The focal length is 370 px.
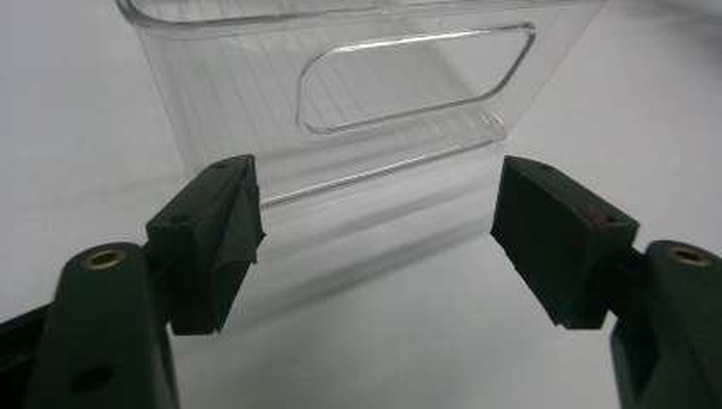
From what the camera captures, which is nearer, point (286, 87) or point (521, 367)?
point (286, 87)

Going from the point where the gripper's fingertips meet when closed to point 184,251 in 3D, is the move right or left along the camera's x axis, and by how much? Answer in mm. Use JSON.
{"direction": "left", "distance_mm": 39}

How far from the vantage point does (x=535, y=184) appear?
0.09m

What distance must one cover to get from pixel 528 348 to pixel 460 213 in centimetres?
6.0

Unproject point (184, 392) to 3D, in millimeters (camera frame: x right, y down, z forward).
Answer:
(-53, 57, 111)

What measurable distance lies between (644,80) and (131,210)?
0.32 metres

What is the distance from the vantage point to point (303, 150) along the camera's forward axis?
6.55 inches

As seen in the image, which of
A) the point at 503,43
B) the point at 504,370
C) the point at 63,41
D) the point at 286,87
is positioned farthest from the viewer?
the point at 503,43

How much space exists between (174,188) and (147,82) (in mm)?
63

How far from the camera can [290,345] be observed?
0.12 m

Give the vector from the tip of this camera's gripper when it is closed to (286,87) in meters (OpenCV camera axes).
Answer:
(-0.025, -0.027, -0.008)

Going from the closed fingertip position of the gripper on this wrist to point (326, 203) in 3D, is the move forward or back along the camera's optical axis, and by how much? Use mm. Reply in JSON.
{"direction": "forward", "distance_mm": 47}

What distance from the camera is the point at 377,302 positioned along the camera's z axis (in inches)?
5.38

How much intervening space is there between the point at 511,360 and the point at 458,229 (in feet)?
0.18

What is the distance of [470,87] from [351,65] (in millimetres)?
71

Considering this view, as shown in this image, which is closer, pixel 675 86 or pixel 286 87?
pixel 286 87

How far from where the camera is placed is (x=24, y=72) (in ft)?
0.53

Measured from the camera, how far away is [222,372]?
0.379 feet

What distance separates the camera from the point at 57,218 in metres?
0.13

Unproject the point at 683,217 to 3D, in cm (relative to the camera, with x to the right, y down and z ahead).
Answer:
(16.8, 0.6, 19.1)

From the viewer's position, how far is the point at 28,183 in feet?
0.45

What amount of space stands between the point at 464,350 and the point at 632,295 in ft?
0.24

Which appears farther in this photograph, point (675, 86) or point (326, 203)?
point (675, 86)

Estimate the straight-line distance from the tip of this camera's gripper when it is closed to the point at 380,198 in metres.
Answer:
0.05

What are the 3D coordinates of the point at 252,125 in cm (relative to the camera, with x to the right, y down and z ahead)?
(-3.2, -2.3, 10.7)

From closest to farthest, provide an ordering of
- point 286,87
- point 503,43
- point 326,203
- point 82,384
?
1. point 82,384
2. point 286,87
3. point 326,203
4. point 503,43

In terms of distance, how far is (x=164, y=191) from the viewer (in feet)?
0.47
